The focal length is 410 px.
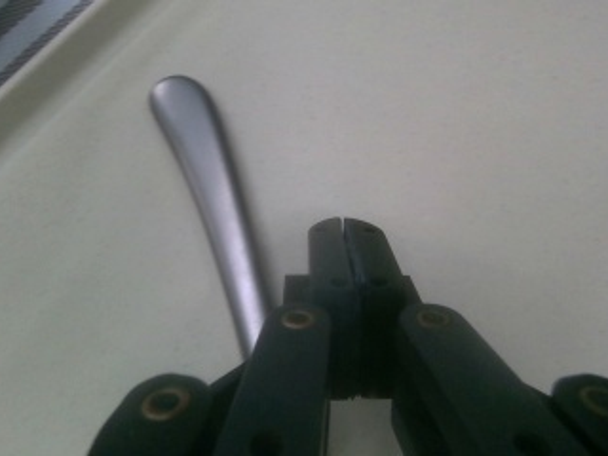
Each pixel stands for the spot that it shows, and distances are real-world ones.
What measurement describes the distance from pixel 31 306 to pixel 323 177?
0.297ft

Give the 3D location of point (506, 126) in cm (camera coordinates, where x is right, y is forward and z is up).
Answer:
(6.4, 13.0, 3.2)

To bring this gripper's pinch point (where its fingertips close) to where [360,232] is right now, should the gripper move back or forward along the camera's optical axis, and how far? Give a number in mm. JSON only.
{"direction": "back", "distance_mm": 21}

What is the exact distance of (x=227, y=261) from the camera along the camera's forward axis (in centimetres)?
11.7

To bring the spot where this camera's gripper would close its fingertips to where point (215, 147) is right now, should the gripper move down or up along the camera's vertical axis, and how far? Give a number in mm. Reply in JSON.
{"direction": "up", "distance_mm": 32}

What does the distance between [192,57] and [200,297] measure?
3.13 inches

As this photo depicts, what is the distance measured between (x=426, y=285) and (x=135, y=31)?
0.125 m

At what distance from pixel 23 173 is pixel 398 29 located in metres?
0.129

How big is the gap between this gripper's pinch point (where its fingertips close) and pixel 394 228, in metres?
0.020

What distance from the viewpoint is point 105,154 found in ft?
0.415

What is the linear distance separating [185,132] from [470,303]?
9.8 cm

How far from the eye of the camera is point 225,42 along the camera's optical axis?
138 millimetres

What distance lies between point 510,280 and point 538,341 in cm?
1.7

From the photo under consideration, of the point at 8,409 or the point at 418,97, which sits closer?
the point at 8,409

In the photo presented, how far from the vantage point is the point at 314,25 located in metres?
0.141

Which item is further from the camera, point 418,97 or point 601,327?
point 418,97

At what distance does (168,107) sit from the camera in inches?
5.15

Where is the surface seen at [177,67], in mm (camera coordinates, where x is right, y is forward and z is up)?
(-42, 136, 53)

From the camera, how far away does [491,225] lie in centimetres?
12.1

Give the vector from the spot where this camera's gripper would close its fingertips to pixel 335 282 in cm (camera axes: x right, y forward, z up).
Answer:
(-0.3, -3.5, -0.3)

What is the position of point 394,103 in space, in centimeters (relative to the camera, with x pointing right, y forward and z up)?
(2.9, 13.2, 4.0)

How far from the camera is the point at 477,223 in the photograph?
12.1 cm

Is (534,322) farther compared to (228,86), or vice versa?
(228,86)

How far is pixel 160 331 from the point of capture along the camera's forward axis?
0.112 meters

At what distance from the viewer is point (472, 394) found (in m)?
0.054
